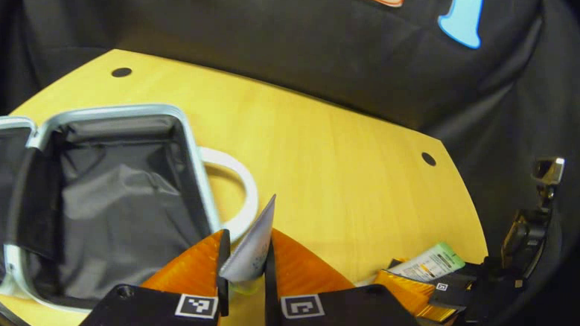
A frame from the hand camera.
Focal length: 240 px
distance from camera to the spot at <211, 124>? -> 42.1 cm
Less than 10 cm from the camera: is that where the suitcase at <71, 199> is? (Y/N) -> N
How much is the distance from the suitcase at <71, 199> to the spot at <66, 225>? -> 4.5 cm
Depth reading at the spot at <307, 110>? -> 55.4 cm
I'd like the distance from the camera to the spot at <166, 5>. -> 39.1 cm
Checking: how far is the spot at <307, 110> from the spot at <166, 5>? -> 46.1 cm
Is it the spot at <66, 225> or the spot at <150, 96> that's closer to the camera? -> The spot at <66, 225>
